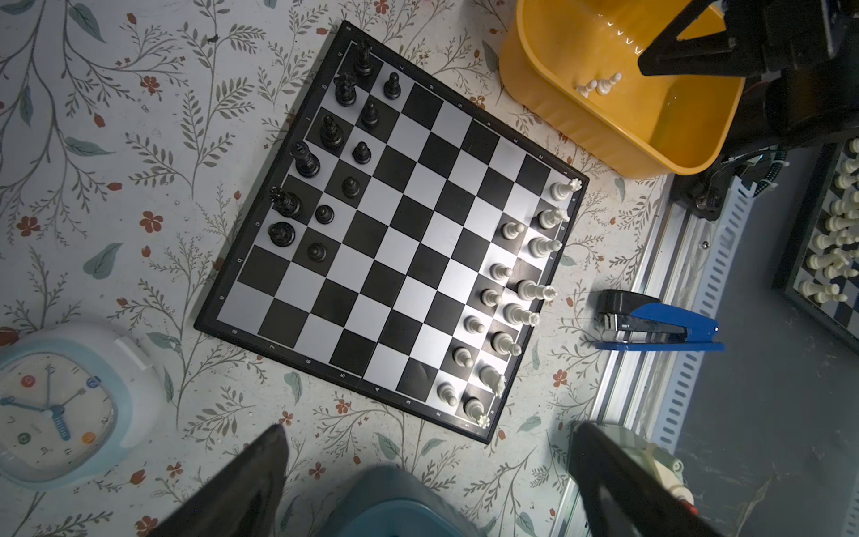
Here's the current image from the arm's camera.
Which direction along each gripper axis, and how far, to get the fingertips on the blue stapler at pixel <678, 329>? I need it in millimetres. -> right 285 mm; down 121 mm; forward 210 mm
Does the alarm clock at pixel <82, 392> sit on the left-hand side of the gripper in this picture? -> yes
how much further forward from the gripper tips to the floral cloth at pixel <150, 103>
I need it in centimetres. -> about 22.5 cm
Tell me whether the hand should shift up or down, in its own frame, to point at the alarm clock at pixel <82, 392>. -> down
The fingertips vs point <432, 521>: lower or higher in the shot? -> higher
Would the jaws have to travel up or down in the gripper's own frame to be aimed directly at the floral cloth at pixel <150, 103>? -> up
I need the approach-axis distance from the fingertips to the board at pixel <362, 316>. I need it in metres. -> about 0.166 m
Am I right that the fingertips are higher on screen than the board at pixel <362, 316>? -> no
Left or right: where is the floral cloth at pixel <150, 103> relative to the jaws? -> left
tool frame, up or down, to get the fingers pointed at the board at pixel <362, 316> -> down
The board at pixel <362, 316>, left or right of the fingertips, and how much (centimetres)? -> left 5.8 cm
